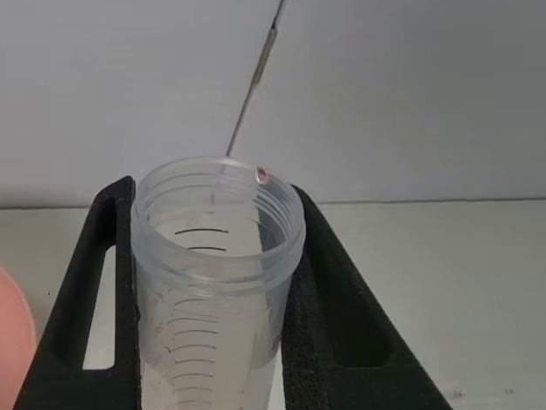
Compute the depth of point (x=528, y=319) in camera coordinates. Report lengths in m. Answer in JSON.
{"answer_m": 0.517}
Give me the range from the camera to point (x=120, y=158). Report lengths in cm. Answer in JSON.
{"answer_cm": 39.9}
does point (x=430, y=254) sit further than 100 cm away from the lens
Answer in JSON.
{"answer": false}
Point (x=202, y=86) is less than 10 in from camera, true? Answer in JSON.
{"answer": false}
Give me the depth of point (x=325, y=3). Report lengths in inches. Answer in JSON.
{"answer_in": 12.4}
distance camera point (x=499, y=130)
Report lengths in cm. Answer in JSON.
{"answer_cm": 45.8}
